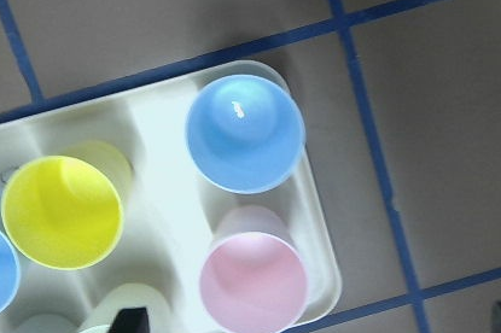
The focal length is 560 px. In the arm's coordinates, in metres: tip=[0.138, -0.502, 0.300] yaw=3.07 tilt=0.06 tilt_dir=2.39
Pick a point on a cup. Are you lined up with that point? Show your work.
Cup: at (252, 270)
Where the gripper would land: (277, 150)
Error right in the image ≈ -0.019 m
Error up in the image ≈ -0.093 m
Image right, in the arm's axes = (cos(yaw), sin(yaw)) = (cos(3.07), sin(3.07)) = (-0.997, 0.072)
Image up, in the arm's axes = (-sin(yaw), cos(yaw)) = (-0.072, -0.997)
Move = error right · image right + error up · image up = -0.019 · (-0.997, 0.072) + (-0.093) · (-0.072, -0.997) = (0.026, 0.091) m
Goal = tip + move = (0.138, -0.502) + (0.026, 0.091) = (0.164, -0.411) m
Distance to move = √(0.026² + 0.091²) = 0.095 m
Lined up (within 0.02 m)? 0.095 ≥ 0.02, so no
